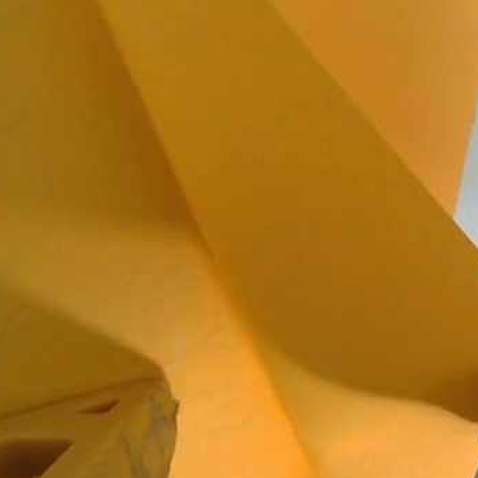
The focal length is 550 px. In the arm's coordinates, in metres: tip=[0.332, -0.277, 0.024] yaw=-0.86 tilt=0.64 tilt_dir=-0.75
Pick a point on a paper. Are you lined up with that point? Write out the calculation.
Paper: at (327, 360)
Where the gripper would land if lowered vertically: (307, 385)
Gap right in the image: about 0.003 m
Gap up in the image: about 0.005 m
Image right, in the arm's axes = (cos(yaw), sin(yaw)) = (cos(-0.86), sin(-0.86)) = (0.652, -0.758)
Image up, in the arm's axes = (-sin(yaw), cos(yaw)) = (0.758, 0.652)
Move = gap right * image right + gap up * image up = 0.003 * (0.652, -0.758) + 0.005 * (0.758, 0.652) = (0.006, 0.001) m
New position = tip + move = (0.332, -0.277) + (0.006, 0.001) = (0.338, -0.276) m
Distance to move = sqrt(0.006^2 + 0.001^2) = 0.006 m
Lined up (within 0.02 m)? 0.006 < 0.02, so yes
